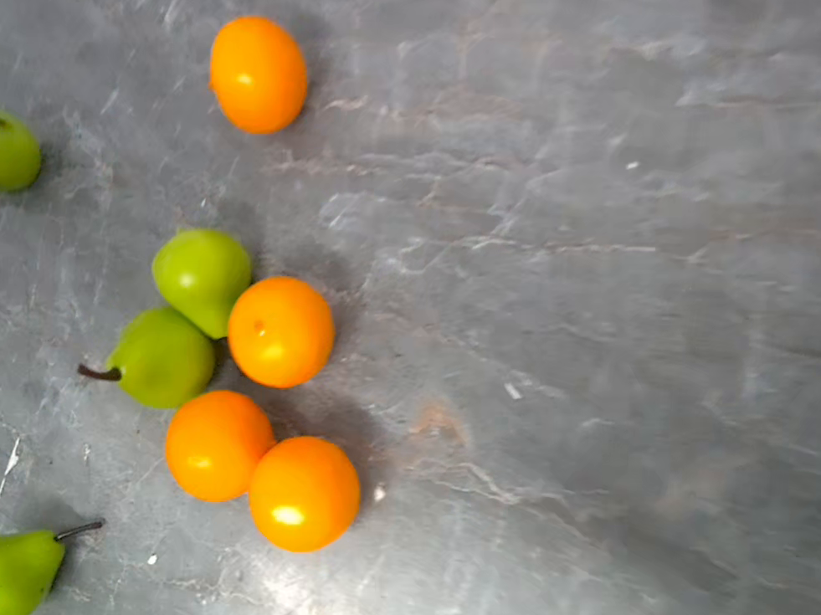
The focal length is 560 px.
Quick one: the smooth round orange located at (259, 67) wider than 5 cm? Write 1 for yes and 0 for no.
0
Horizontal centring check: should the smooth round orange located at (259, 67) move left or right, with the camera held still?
right
